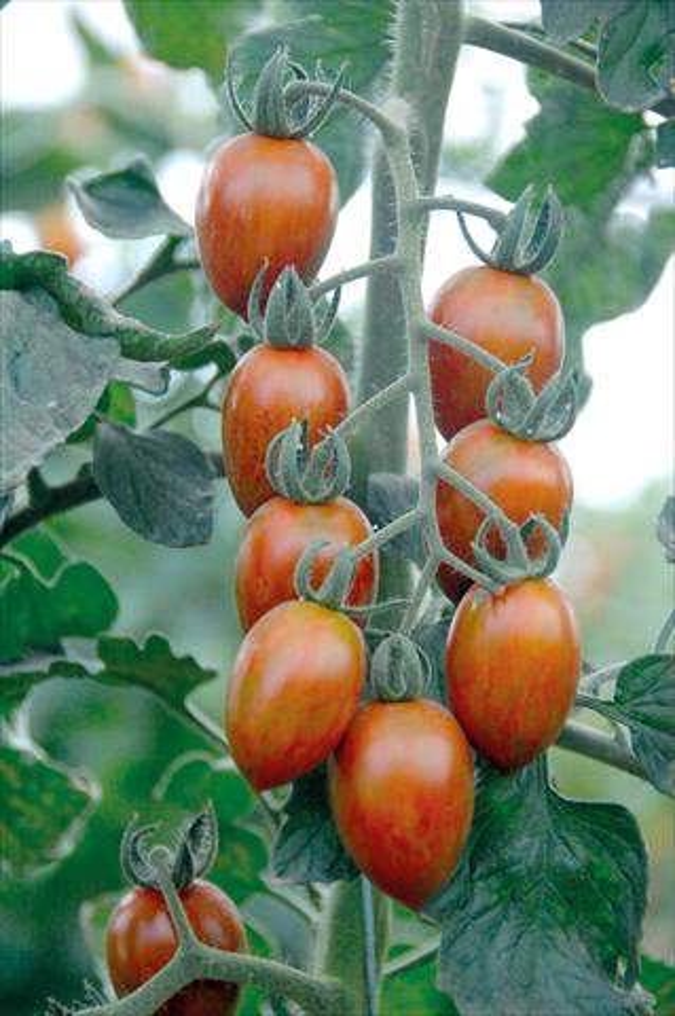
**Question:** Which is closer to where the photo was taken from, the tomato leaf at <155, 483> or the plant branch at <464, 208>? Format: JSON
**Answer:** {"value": "plant branch"}

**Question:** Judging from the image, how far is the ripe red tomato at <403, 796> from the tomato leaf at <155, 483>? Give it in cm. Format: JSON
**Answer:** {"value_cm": 16.8}

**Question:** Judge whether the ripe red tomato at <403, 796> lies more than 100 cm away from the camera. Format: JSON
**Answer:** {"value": false}

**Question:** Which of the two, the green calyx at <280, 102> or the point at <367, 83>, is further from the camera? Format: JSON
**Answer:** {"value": "point at <367, 83>"}

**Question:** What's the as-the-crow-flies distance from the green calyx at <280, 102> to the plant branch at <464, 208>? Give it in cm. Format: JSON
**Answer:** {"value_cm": 4.6}

